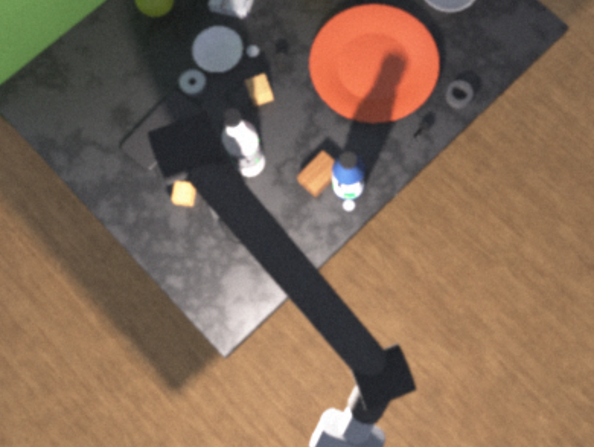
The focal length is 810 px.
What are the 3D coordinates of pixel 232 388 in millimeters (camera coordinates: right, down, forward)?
(-179, 461, 2327)

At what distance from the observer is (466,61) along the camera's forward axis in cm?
158.0

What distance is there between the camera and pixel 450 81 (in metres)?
1.57

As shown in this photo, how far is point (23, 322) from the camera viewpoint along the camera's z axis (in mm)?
2416

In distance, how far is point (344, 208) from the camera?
152.3 cm

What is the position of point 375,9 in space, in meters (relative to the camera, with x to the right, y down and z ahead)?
(0.158, -0.431, 1.602)

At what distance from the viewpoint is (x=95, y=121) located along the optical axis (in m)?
1.60

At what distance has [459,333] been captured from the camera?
2.31 m

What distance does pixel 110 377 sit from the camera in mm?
2359

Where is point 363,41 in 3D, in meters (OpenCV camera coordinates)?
(0.133, -0.365, 1.602)

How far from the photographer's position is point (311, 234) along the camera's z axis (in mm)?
1518

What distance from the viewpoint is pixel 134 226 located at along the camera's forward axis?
1.55 m
